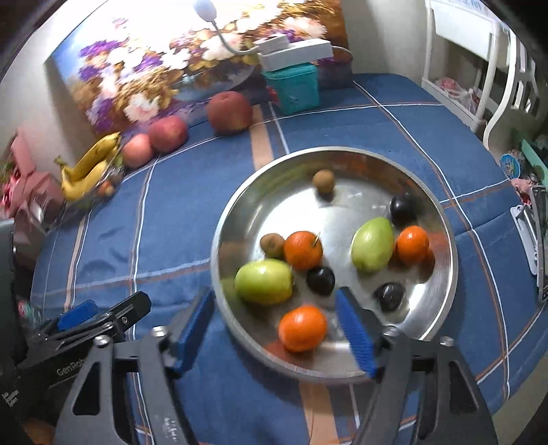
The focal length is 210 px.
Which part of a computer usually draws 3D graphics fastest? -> The graphics card (GPU)
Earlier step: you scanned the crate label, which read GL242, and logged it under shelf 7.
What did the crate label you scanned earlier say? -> The crate label said GL242.
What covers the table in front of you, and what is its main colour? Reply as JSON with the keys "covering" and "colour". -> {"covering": "striped tablecloth", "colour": "blue"}
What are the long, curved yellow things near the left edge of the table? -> They are bananas.
Need depth of the spot at [203, 280] from the camera. Give it in cm. -> The camera is 21.3 centimetres from the spot at [203, 280].
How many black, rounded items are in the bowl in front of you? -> Three black items.
Can you tell how far the steel dish located at [445, 240] is from the camera? Give it in cm. -> I'd estimate 14.9 centimetres.
the teal box located at [295, 89] further than 40 centimetres from cam
Yes or no? -> no
